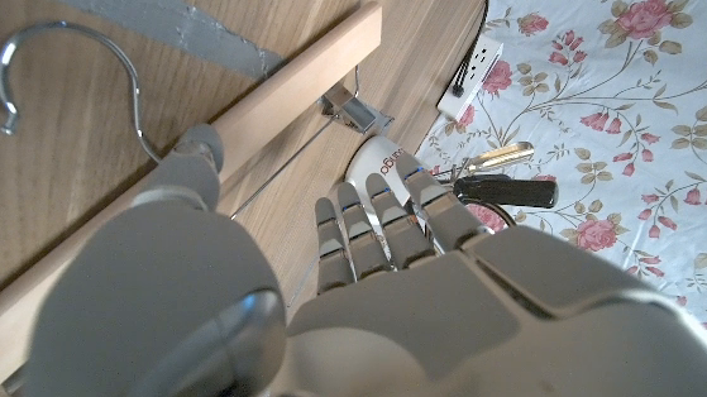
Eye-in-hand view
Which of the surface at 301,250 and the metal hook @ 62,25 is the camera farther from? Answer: The surface at 301,250, it's more distant.
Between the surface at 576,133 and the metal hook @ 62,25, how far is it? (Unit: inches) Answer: Roughly 26.7 inches.
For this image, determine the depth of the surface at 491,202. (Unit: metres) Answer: Approximately 0.291 metres.
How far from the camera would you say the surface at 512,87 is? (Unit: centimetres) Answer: I'd estimate 58.7 centimetres.
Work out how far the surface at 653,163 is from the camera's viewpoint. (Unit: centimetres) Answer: Approximately 50.3 centimetres.
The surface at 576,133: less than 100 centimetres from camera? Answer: Yes.
